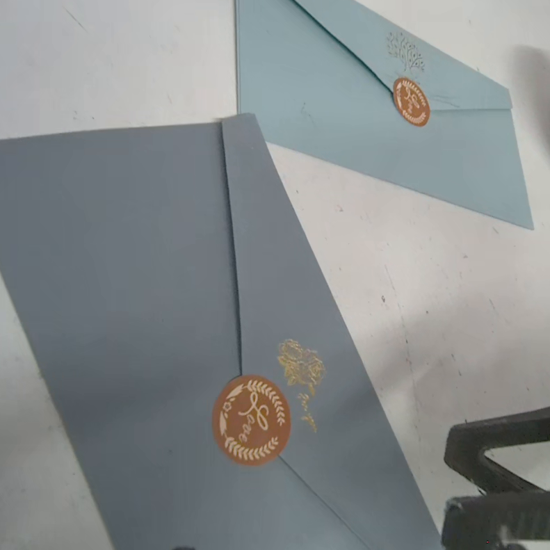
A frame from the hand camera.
Q1. Assuming identical actual sizes, which would cover fewer pixels: the round brown wax seal at (249, 421) or the envelope at (323, 56)?
A1. the envelope

Q2. Would the lens need a longer focus distance for the envelope at (323, 56) than for the round brown wax seal at (249, 421)?
A2. yes

Q3. When handing tools across in bottom-to-top image order, which of the envelope at (323, 56) or the round brown wax seal at (249, 421) passes over last?
A3. the envelope

